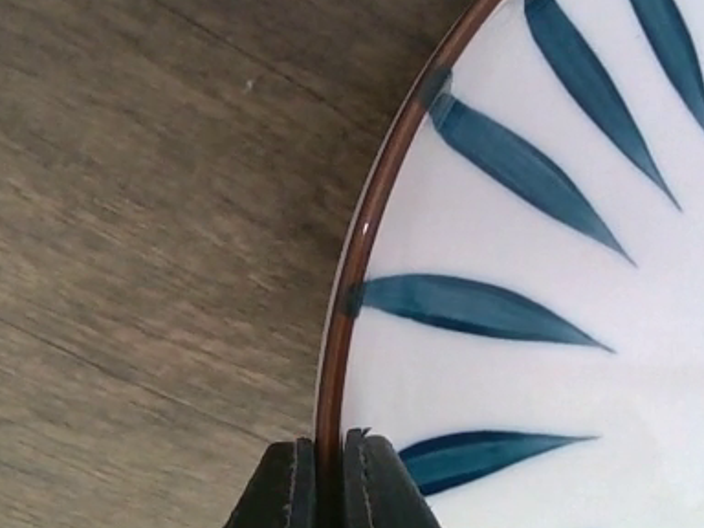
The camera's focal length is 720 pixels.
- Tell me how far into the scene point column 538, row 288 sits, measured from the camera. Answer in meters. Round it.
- 0.12 meters
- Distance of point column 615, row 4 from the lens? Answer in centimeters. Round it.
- 12 centimeters
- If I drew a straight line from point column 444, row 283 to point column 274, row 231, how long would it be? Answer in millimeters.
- 45 millimeters
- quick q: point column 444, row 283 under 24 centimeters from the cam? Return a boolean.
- True
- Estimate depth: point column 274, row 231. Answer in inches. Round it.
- 6 inches
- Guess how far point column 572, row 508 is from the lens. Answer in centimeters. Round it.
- 13 centimeters
